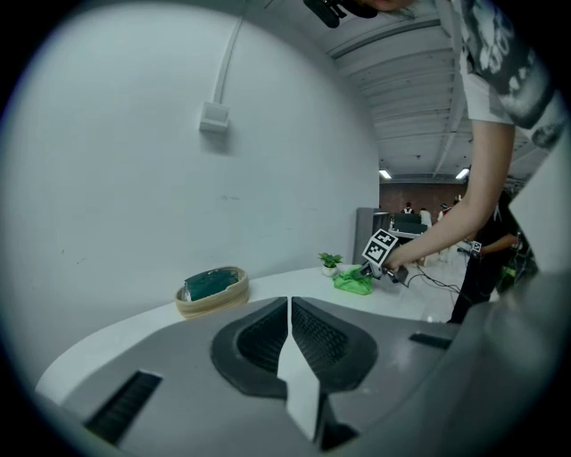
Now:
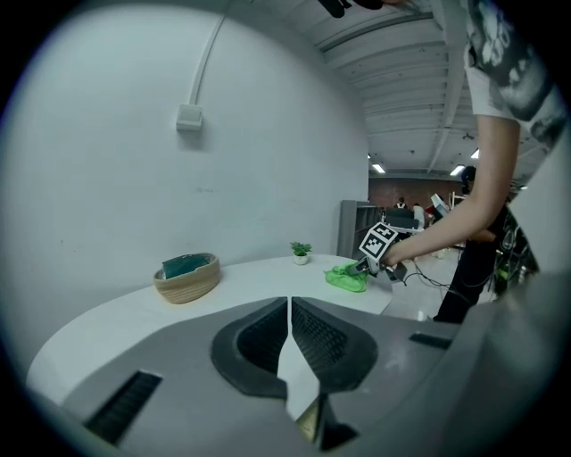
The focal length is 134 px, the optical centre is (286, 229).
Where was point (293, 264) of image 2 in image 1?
[320, 276]
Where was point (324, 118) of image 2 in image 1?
[340, 125]
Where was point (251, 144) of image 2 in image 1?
[276, 150]
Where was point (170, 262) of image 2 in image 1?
[195, 280]
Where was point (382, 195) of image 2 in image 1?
[388, 201]
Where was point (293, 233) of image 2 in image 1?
[315, 243]
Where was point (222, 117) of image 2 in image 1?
[247, 120]
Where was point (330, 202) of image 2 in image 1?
[346, 210]
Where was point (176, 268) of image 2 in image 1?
[202, 286]
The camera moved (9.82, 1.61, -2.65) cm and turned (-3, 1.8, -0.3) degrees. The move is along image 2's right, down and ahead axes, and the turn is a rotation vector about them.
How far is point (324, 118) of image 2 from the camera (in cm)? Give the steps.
In image 1: (340, 125)
Lens distortion: too large to triangulate
Depth by eye ≈ 82.8 cm
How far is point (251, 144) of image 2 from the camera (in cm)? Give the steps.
In image 1: (276, 150)
Lens distortion: too large to triangulate
Depth by eye ≈ 52.7 cm
